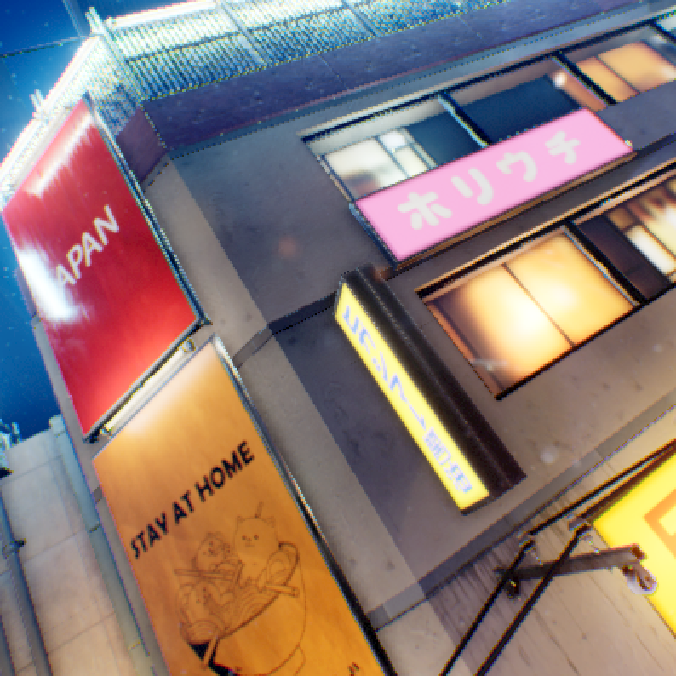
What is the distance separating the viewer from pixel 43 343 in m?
8.63

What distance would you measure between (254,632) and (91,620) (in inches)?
230

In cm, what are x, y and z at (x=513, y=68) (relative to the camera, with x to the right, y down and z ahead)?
(313, -481, 910)

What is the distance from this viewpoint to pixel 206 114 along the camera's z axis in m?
7.60

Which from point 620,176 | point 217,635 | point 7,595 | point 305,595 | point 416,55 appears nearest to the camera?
point 305,595

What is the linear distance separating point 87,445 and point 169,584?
2.39 meters

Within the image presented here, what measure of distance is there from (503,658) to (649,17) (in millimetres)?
11681

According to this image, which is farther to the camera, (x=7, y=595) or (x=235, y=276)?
(x=7, y=595)

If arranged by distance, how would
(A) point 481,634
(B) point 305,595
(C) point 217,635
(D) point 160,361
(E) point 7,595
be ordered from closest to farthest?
(A) point 481,634, (B) point 305,595, (C) point 217,635, (D) point 160,361, (E) point 7,595

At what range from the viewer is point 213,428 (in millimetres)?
6471

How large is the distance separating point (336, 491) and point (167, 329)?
113 inches

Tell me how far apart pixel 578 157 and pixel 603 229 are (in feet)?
4.04

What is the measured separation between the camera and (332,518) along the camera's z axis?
5894 millimetres

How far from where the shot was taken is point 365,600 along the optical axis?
5.71m

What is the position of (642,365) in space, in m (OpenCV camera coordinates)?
(3.69, 0.28, 6.68)

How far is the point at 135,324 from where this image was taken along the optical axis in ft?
23.6

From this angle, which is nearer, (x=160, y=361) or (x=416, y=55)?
(x=160, y=361)

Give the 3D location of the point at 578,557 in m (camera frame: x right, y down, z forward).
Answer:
(1.68, 1.49, 4.05)

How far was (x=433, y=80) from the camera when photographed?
8.55 metres

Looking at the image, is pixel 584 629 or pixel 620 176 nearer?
pixel 584 629

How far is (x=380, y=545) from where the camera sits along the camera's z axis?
5.62 meters

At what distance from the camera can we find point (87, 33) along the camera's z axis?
17504 millimetres

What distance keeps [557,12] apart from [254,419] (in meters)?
9.61
